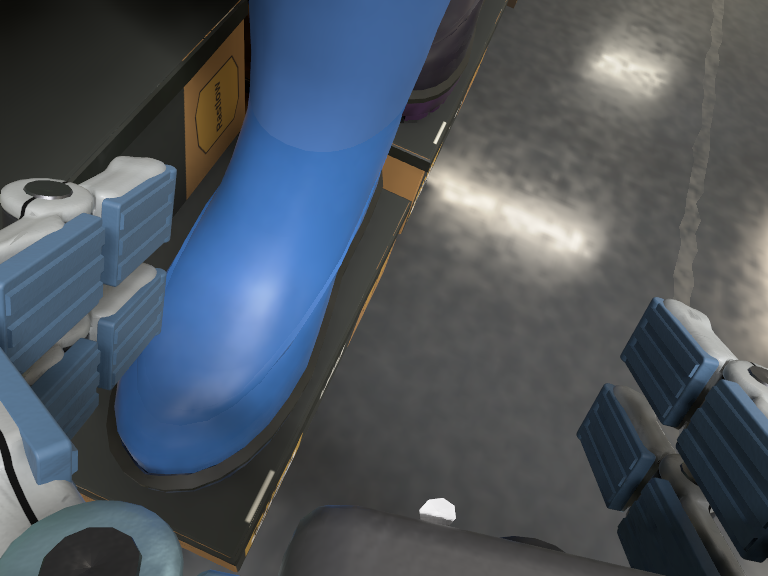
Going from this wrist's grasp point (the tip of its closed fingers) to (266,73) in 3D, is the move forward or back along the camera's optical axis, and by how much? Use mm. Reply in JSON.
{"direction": "forward", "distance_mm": 122}

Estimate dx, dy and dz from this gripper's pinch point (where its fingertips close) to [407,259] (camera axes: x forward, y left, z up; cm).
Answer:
(122.8, -5.3, 7.6)

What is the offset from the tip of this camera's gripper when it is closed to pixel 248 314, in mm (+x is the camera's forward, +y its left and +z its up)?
(159, 77, -8)

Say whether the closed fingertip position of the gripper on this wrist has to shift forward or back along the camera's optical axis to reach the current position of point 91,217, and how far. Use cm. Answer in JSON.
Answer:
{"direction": "back", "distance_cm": 4.7}

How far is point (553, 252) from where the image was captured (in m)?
1.481

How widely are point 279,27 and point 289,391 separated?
0.197m

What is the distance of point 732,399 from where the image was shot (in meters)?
0.109

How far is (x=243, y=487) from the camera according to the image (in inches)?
13.61

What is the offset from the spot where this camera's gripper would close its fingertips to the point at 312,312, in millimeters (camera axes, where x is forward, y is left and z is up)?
(177, 44, -7)

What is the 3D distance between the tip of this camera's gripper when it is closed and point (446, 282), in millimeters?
1227

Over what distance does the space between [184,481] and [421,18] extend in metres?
0.259

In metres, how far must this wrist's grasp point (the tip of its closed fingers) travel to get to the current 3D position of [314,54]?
0.151

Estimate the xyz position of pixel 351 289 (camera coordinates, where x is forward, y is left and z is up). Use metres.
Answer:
(0.429, 0.024, -0.001)

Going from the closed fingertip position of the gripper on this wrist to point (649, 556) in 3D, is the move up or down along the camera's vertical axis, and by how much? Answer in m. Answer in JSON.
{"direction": "down", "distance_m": 0.050}

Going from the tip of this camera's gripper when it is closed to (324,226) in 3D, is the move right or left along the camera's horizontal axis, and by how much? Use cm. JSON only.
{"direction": "left", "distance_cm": 3.7}

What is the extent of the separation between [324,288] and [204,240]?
0.238 feet

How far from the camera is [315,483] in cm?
108.0

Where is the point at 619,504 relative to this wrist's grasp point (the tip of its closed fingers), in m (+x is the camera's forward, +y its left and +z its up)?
(-0.010, -0.054, -0.046)

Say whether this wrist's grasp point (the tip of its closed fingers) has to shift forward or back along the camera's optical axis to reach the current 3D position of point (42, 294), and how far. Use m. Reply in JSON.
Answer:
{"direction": "back", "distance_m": 0.059}

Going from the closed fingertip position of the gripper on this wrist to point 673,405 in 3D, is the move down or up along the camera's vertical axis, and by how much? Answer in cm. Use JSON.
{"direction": "down", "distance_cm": 1.9}
